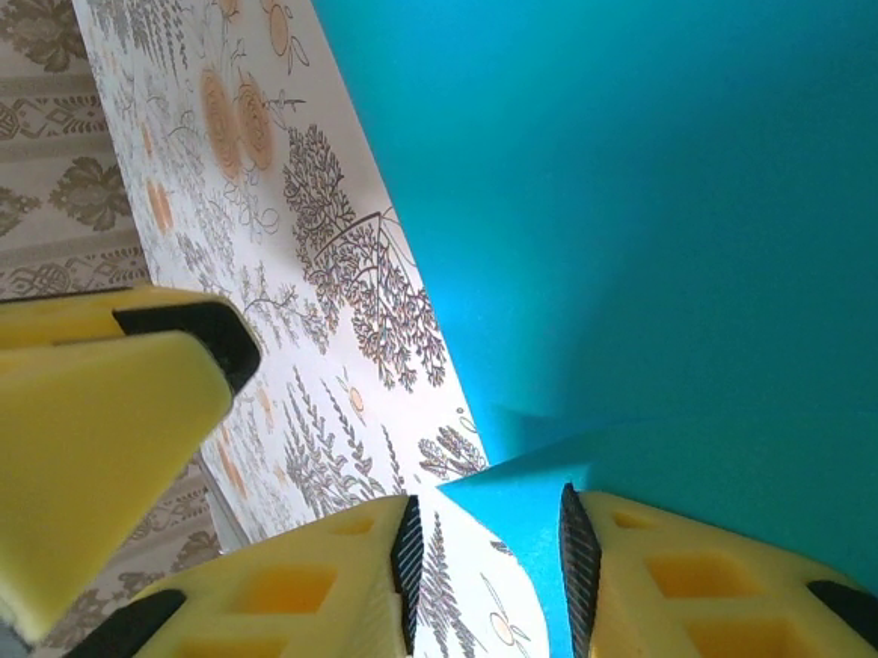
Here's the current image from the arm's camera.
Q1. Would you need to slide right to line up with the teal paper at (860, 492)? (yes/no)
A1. yes

